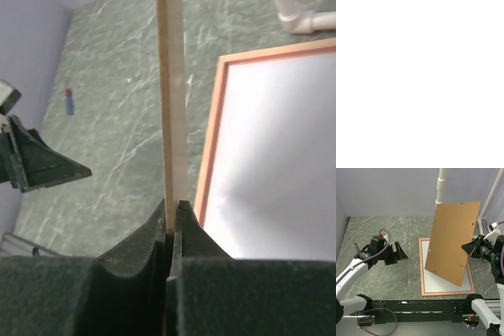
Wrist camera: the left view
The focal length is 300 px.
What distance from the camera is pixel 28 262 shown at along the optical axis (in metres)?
0.03

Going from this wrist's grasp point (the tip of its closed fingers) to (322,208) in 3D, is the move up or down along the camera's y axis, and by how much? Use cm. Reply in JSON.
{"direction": "down", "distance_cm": 3.9}

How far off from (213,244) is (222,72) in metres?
0.52

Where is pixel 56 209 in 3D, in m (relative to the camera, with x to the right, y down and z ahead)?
(-0.277, 0.105, 0.782)

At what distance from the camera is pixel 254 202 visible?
0.48 meters

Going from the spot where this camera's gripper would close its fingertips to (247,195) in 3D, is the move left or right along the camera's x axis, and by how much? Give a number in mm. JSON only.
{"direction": "right", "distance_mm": 125}

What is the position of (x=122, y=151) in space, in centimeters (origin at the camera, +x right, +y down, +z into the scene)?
(-10.1, -3.7, 68.5)

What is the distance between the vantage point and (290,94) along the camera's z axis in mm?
479

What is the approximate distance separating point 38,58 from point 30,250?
1.802 ft

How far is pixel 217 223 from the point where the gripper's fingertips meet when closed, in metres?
0.38

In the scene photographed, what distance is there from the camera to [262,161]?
48.5cm

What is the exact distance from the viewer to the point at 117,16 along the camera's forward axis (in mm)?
812

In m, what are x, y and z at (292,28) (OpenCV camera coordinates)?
(0.203, -0.228, 0.479)

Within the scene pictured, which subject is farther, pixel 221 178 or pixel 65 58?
pixel 65 58

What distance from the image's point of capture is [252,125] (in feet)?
1.67

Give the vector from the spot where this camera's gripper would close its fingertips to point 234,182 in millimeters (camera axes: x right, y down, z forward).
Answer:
(109, 6, 356)

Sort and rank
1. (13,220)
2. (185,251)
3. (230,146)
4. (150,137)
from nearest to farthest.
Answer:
1. (185,251)
2. (230,146)
3. (150,137)
4. (13,220)

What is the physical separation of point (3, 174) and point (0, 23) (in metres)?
0.61

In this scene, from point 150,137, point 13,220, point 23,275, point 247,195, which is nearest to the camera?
point 23,275

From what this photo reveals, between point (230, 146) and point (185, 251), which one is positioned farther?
point (230, 146)

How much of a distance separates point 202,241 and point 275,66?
49.2 cm

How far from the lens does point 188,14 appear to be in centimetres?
65.9

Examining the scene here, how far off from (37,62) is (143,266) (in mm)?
989

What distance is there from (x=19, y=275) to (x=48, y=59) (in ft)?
3.38

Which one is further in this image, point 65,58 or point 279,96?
point 65,58

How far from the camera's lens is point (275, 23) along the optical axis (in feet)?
1.72

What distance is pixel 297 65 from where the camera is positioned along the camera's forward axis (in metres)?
0.48
